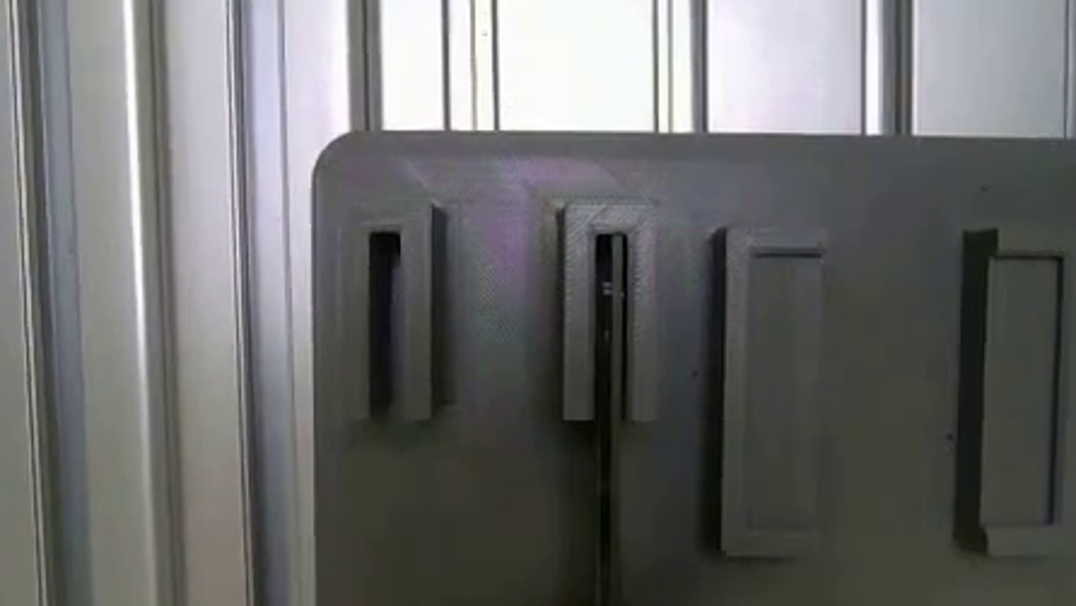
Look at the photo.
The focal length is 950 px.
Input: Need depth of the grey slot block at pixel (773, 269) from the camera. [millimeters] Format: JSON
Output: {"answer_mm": 167}
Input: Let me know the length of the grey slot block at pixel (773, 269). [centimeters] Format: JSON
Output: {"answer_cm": 5.7}
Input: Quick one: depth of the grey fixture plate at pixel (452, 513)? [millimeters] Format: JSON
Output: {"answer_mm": 174}
